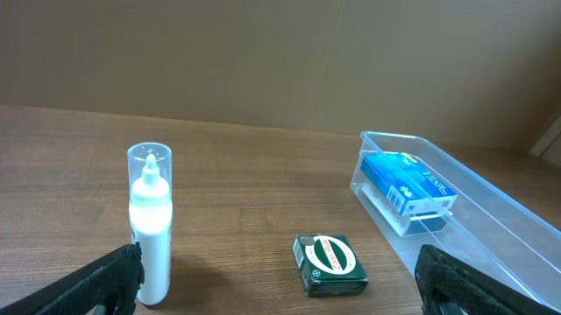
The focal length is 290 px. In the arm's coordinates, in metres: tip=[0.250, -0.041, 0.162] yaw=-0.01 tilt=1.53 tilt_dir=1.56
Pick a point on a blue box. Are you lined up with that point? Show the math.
Blue box: at (408, 178)
Where the gripper would land if lowered vertically: below the image
Gap right in the image ≈ 0.193 m
Gap up in the image ≈ 0.259 m
Image right, in the arm's axes = (cos(yaw), sin(yaw)) = (cos(-0.01), sin(-0.01)) = (1.000, -0.010)
Image up, in the arm's axes = (-sin(yaw), cos(yaw)) = (0.010, 1.000)
Move = gap right × image right + gap up × image up = 0.193 × (1.000, -0.010) + 0.259 × (0.010, 1.000) = (0.196, 0.257) m
Target = tip + move = (0.250, -0.041) + (0.196, 0.257) = (0.446, 0.216) m
Distance to move = √(0.196² + 0.257²) = 0.323 m
Lined up (within 0.02 m)? 0.323 ≥ 0.02, so no
